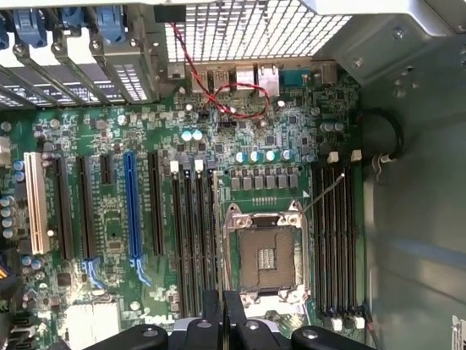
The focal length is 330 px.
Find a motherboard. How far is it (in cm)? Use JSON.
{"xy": [139, 208], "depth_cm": 29.8}
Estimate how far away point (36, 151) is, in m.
0.291
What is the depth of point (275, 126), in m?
0.297
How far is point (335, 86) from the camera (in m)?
0.297
